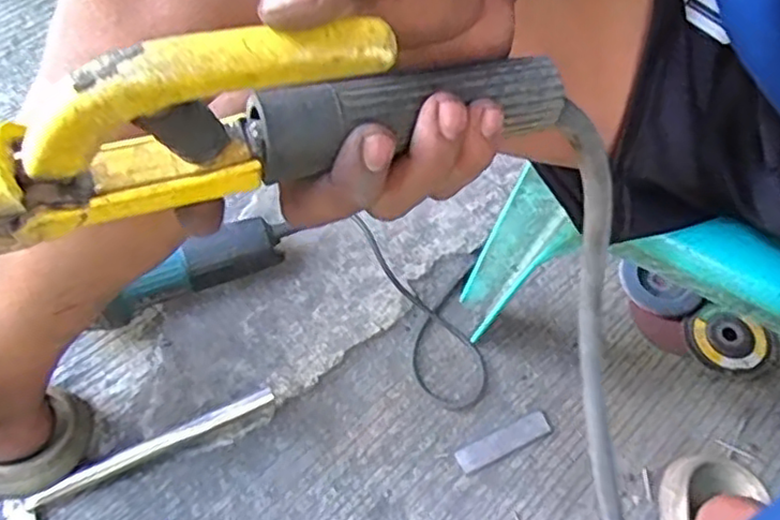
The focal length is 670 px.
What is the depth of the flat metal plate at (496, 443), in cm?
66.4
